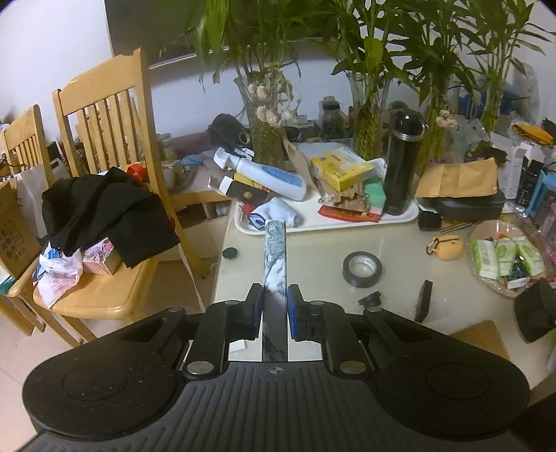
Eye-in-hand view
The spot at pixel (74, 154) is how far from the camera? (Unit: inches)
25.1 in

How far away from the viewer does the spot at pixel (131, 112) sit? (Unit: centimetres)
60.0 cm

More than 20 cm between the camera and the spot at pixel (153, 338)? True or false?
False

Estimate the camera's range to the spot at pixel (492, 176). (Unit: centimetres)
38.8 cm

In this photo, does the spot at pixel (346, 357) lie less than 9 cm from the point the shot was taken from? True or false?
True

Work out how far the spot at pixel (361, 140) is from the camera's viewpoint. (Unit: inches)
22.7 in

